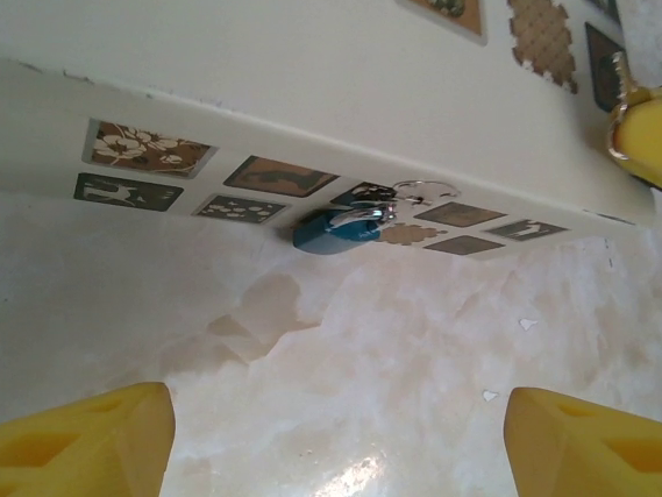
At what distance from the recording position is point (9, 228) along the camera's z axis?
0.456ft

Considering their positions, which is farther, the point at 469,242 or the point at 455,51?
the point at 469,242

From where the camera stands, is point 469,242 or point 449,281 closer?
point 469,242

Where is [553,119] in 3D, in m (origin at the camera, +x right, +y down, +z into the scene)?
(0.077, -0.045, 0.156)

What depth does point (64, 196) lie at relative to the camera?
144mm

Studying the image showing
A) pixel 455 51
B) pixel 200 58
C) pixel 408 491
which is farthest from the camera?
pixel 408 491

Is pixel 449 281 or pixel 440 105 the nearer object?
pixel 440 105

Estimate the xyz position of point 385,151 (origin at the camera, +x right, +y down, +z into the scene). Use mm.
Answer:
(13, -24, 112)

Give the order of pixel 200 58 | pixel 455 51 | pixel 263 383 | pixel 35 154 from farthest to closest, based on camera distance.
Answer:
pixel 263 383 > pixel 455 51 > pixel 35 154 > pixel 200 58

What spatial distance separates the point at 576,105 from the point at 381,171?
97 millimetres

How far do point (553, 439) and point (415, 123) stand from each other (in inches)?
3.12

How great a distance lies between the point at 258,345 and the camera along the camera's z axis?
0.568 ft

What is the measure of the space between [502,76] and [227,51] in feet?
0.30

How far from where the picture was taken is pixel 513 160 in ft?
0.46

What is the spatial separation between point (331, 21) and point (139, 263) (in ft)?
0.33

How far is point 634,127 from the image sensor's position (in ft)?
0.49

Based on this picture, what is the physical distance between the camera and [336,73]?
0.355 ft

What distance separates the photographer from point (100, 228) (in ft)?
0.50

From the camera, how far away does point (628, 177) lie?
7.01 inches

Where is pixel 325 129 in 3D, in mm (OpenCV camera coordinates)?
(-1, -27, 104)

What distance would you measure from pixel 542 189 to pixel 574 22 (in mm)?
84

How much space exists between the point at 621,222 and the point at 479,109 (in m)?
0.08

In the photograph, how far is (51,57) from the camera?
3.01 inches
